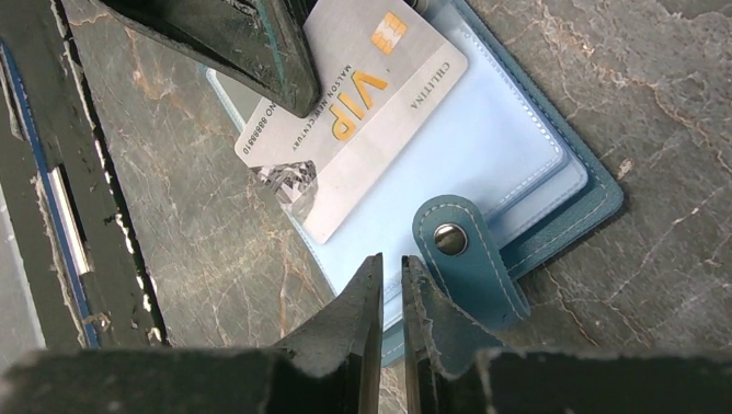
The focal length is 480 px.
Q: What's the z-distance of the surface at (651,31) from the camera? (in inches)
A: 4.8
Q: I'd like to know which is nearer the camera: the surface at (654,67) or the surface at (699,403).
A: surface at (699,403)
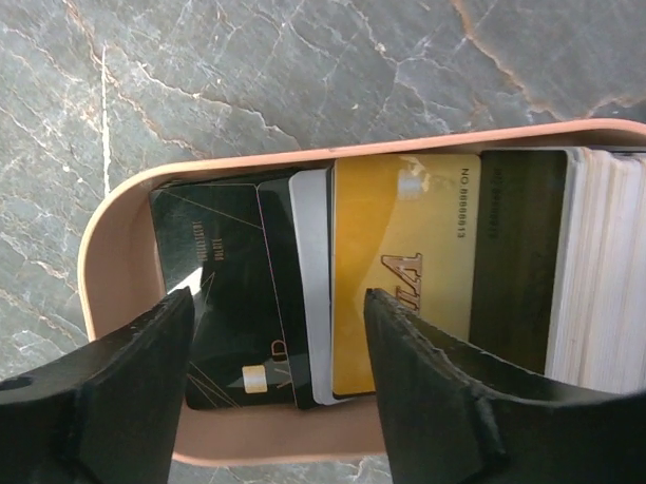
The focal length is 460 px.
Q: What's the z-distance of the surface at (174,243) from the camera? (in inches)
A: 6.2
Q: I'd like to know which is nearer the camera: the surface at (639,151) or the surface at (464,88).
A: surface at (639,151)
